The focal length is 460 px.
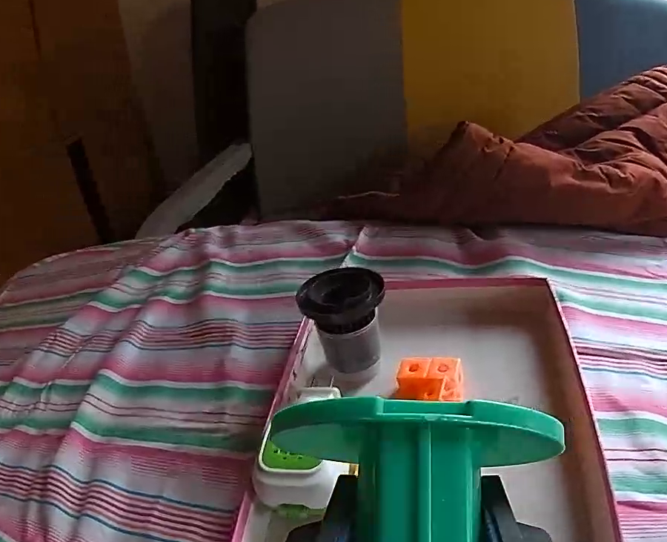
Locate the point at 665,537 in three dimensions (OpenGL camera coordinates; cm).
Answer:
(17.4, -13.6, -16.3)

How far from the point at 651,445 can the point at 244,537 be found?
0.817 feet

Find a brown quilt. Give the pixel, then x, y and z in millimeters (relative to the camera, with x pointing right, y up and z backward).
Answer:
(575, 174), at (247, 113, -429)

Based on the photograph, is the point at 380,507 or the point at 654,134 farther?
the point at 654,134

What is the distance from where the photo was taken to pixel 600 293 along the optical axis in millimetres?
358

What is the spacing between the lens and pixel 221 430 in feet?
1.010

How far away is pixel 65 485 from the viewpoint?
0.282 metres

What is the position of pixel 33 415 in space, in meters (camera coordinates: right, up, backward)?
(-0.313, -0.123, -0.376)

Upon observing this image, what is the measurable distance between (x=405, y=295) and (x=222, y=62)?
1014 mm

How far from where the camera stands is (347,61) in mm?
965

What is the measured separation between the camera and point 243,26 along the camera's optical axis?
1076mm

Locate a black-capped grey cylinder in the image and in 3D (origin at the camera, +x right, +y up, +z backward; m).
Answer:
[347,322], at (0.009, -0.032, -0.286)

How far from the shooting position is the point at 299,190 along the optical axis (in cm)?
110.5

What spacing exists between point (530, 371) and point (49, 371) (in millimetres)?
479

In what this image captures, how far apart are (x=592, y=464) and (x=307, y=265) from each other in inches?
13.28

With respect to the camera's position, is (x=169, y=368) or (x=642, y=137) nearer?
(x=169, y=368)

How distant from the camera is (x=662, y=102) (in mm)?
531

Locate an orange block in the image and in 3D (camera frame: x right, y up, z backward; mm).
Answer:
[430,378], at (60, -67, -273)

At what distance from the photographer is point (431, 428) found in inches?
3.45

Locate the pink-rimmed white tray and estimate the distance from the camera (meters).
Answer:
(516, 330), 0.327 meters
